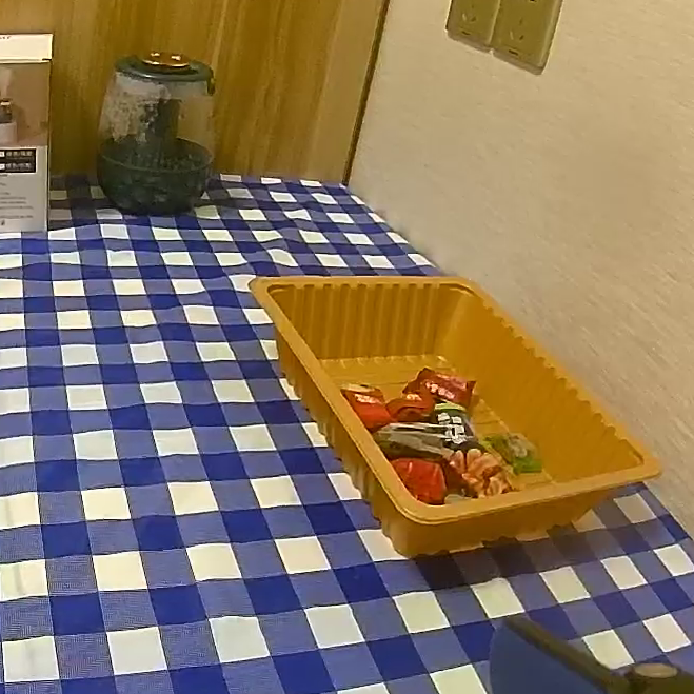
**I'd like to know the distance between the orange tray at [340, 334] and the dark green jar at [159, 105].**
0.326 m

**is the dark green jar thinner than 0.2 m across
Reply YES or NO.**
YES

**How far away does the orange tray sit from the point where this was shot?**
0.642 m

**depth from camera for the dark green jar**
0.760 m

